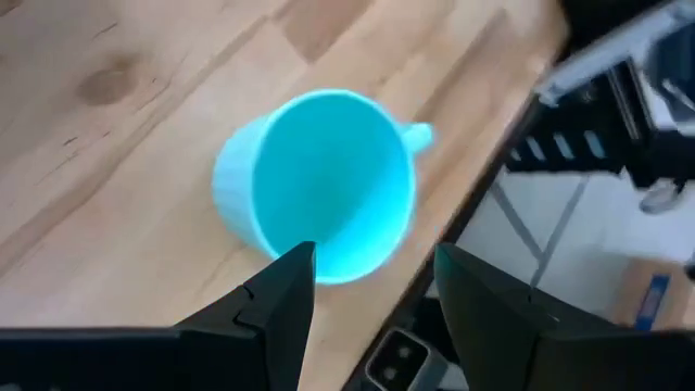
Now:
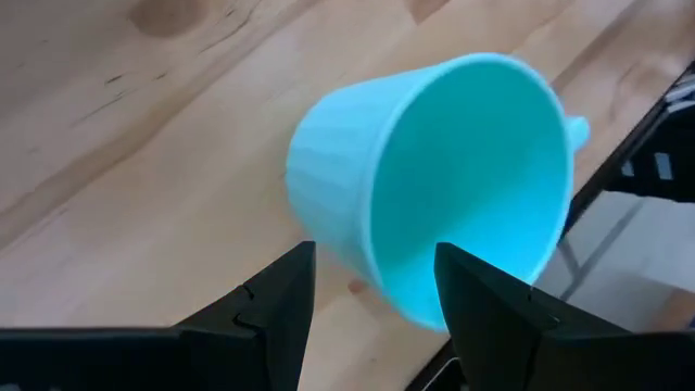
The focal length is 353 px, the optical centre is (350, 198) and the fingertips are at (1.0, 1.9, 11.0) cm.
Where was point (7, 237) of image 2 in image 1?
[4, 267]
